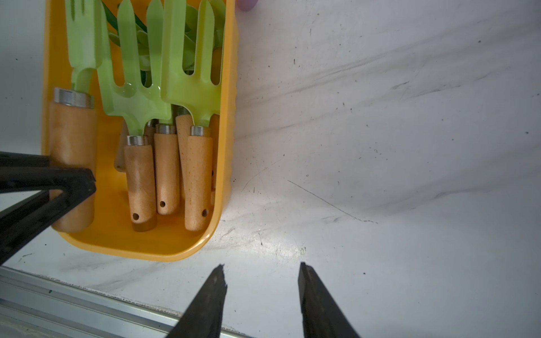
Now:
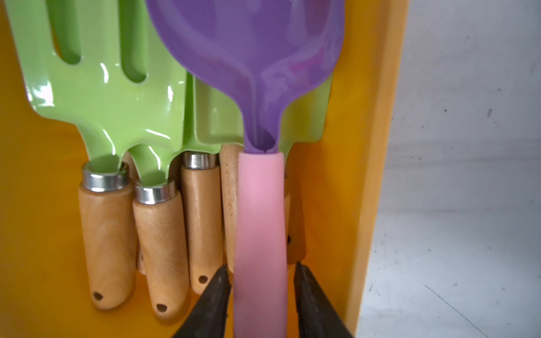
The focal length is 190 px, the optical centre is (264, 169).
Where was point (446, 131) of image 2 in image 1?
[273, 78]
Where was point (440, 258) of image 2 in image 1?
[292, 159]
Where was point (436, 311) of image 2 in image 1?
[300, 198]
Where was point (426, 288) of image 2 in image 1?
[289, 182]
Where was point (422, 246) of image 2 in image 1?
[279, 153]
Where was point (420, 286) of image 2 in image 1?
[285, 181]
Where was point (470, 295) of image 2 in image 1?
[319, 181]
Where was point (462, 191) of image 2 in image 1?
[293, 112]
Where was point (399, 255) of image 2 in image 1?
[266, 162]
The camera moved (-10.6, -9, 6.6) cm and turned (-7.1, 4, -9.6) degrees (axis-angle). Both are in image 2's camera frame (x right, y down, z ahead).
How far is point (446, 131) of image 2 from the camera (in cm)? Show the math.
Match in image 1: (273, 78)
Lens distortion: small, but non-square pixels can throw off triangulation
Depth ≈ 12.3 cm
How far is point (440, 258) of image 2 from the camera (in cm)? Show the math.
Match in image 1: (292, 159)
Lens distortion: small, but non-square pixels can throw off triangulation
Depth ≈ 13.4 cm
